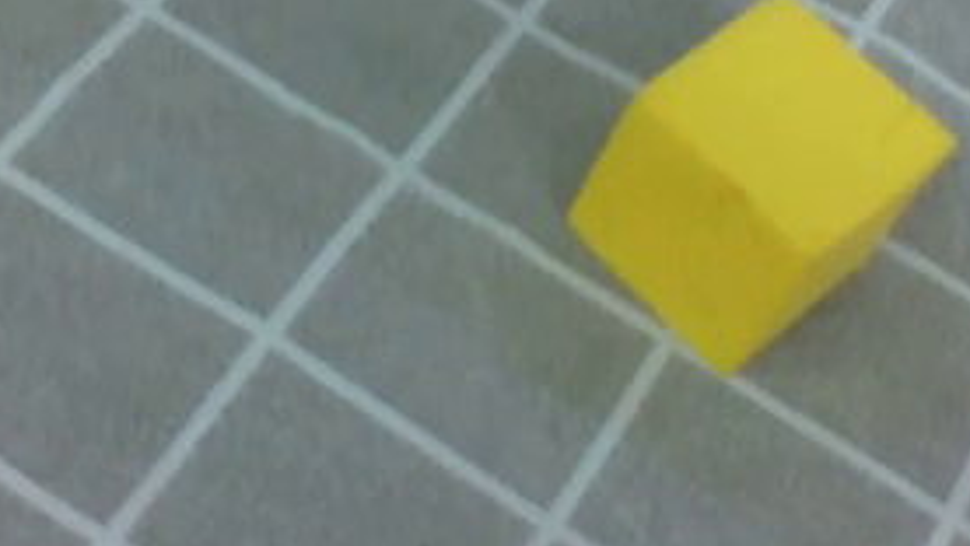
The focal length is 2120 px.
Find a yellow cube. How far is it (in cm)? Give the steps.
Location: (765, 166)
Edges: (636, 293), (866, 62)
Apparent span = √((866 − 636)² + (293 − 62)²) = 326 px
Real span ≈ 4.8 cm
Distance = focal length × real span / apparent span = 2120 × 4.8 / 326 = 31.2 cm
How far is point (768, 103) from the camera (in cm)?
30.6
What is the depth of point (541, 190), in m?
0.333
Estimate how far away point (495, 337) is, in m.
0.315
